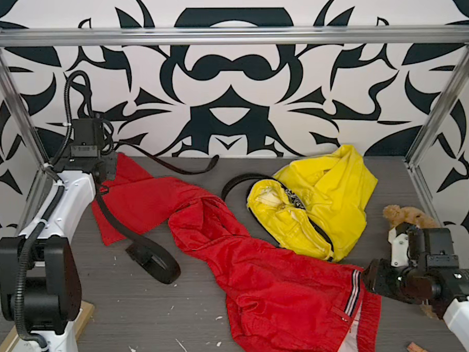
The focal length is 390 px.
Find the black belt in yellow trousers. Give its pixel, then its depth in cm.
(229, 185), 113.2 cm
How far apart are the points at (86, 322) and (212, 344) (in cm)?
28.9
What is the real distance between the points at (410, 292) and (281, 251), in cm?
36.7
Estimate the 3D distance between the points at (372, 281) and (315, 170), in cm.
42.9
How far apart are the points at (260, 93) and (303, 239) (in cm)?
42.1
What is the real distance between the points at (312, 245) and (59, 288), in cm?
68.1
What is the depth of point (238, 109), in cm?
113.4
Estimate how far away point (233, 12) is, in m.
0.919
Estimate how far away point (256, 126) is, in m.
1.175
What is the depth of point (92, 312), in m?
0.907
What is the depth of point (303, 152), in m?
1.264
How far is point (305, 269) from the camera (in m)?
0.933
